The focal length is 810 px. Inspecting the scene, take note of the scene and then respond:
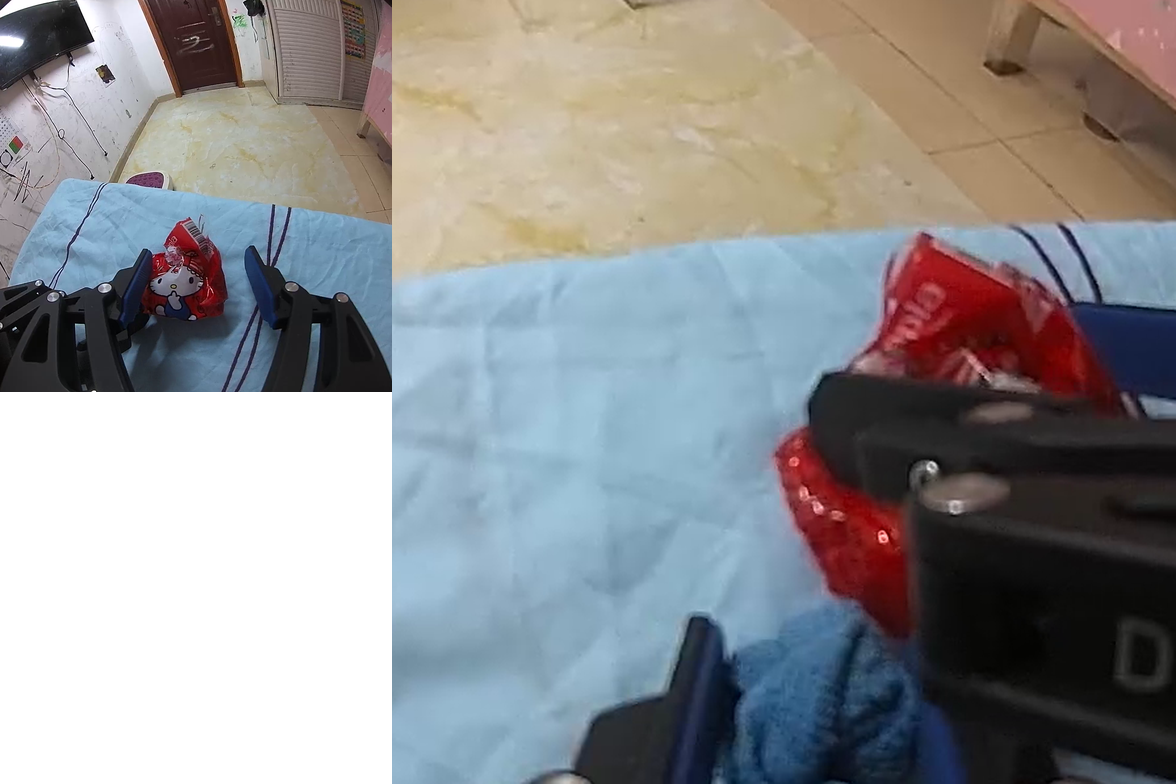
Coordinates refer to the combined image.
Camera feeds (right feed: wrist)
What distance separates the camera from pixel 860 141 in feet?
5.02

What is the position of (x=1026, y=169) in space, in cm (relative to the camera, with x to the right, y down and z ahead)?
(48.1, -45.4, 153.1)

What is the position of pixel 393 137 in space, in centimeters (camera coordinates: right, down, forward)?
(-79.6, -53.4, 146.6)

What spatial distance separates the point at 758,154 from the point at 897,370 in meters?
1.41

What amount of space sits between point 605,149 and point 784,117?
0.36 meters

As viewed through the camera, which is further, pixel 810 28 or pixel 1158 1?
pixel 810 28

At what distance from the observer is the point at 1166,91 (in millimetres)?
1367

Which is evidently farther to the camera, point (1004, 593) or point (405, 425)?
point (405, 425)

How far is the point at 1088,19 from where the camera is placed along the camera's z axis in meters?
1.46

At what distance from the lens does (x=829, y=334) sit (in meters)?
0.17

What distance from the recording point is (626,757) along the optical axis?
0.09 m

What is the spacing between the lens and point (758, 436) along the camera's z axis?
15.7cm

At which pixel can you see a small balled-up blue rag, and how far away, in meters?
(821, 729), 0.095 meters

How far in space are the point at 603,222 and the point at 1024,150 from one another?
33.94 inches

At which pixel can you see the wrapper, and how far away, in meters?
[980,321], 0.138 meters

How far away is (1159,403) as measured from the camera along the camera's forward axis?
0.542 feet

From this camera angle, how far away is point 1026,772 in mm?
79

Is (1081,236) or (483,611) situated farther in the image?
(1081,236)

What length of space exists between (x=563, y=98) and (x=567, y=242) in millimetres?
464
